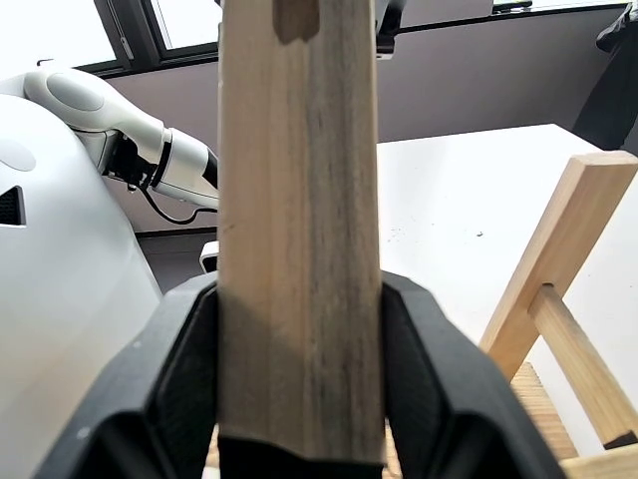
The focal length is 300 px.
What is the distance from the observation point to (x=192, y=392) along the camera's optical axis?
0.07 m

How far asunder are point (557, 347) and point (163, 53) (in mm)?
1509

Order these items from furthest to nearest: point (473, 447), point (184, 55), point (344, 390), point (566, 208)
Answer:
point (184, 55)
point (566, 208)
point (344, 390)
point (473, 447)

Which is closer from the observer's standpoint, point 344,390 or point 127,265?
point 344,390

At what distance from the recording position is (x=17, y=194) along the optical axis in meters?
0.16

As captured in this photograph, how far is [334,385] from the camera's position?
7.4cm

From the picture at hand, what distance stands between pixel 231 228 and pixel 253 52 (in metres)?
0.05

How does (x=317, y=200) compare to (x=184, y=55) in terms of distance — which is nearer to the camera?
(x=317, y=200)

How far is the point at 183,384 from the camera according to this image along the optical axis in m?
0.06

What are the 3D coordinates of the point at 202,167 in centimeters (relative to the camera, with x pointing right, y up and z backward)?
(-12.8, 10.6, -35.6)

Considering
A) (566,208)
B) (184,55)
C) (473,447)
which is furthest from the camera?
(184,55)

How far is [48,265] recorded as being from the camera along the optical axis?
167mm

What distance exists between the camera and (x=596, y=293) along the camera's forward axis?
1.256 ft

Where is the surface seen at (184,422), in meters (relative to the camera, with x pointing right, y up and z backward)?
(-0.026, -0.034, -0.063)

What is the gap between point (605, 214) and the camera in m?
0.20

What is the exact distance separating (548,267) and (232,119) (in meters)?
0.25

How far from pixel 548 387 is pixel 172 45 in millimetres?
1551

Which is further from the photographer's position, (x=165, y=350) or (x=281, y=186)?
(x=281, y=186)

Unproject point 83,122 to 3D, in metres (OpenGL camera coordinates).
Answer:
(-0.197, 0.117, -0.261)

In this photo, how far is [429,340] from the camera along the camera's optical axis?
0.06 m

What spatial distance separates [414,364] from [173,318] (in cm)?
5.3

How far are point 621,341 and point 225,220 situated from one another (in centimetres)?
45.6

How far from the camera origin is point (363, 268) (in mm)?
78
